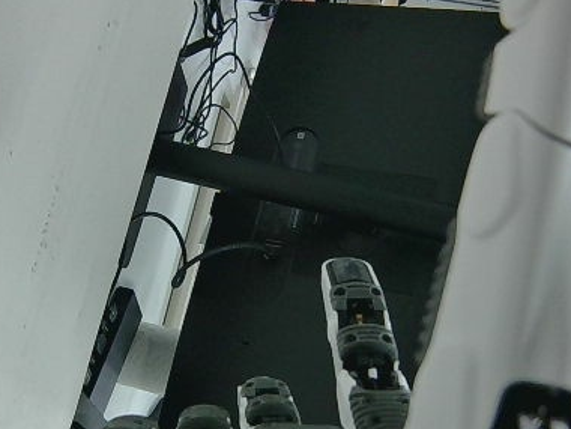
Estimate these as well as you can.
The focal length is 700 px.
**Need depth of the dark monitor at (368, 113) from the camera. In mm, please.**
About 747 millimeters.

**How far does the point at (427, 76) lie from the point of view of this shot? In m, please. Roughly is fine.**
About 0.76 meters.

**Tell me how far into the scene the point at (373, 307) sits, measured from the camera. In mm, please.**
About 240 millimeters.

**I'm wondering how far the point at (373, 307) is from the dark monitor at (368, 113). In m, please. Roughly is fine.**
About 0.53 meters.

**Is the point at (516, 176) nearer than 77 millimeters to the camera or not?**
No.

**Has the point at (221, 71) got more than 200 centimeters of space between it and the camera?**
No.

